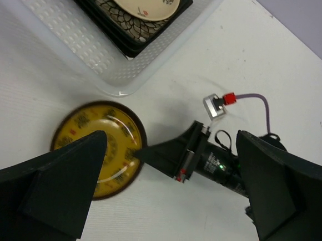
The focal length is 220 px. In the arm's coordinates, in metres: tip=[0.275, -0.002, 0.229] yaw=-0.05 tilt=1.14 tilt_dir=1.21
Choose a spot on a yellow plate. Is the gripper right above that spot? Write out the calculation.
Yellow plate: pixel (120, 153)
Spot straight below the gripper: (93, 141)
Gap right in the picture ~ 0.038 m
Gap up in the picture ~ -0.019 m
Picture right, in the arm's axes = (cos(yaw), sin(yaw)) = (cos(-0.05), sin(-0.05)) = (0.999, -0.050)
Picture up, in the arm's axes = (-sin(yaw), cos(yaw)) = (0.050, 0.999)
Move = gap right * picture right + gap up * picture up = 0.038 * (0.999, -0.050) + (-0.019) * (0.050, 0.999) = (0.037, -0.021) m
Goal = tip + move = (0.275, -0.002) + (0.037, -0.021) = (0.312, -0.023) m
Distance to move = sqrt(0.037**2 + (-0.021)**2) = 0.043 m
Lined up (within 0.02 m)? 0.043 >= 0.02, so no
